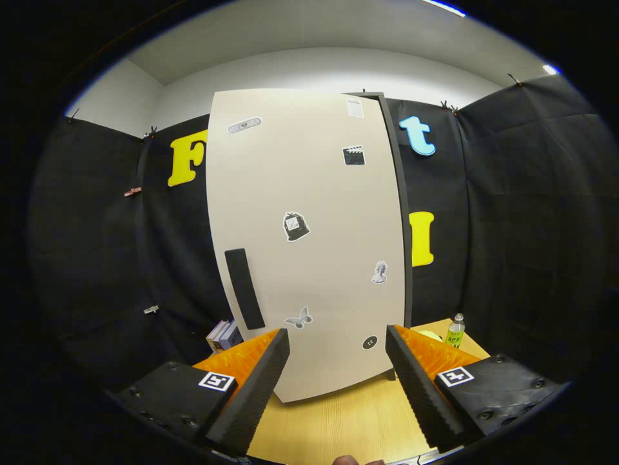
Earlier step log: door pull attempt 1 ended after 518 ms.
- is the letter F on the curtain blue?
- No, the letter F is yellow.
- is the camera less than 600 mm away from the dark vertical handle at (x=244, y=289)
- yes
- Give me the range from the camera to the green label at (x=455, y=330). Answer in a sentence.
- I'd say 502 mm.
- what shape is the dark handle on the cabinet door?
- It's a long, narrow rectangle.
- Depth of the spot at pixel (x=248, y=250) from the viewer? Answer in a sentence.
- It's 288 mm away.
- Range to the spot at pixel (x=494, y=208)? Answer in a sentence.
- I'd say 724 mm.
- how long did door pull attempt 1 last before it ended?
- 518 ms
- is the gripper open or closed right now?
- The gripper is open, with a clear gap between its fingers.
